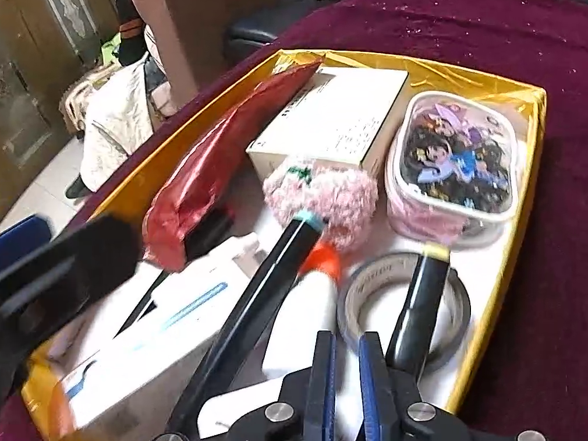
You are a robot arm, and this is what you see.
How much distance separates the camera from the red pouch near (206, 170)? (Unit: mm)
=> Estimated at 183 millimeters.
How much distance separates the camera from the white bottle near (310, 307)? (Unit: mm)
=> Estimated at 149 millimeters.
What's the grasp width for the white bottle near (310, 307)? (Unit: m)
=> Somewhere near 0.025 meters.
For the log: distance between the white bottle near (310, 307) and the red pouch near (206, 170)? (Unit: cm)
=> Close to 9.7 centimeters.
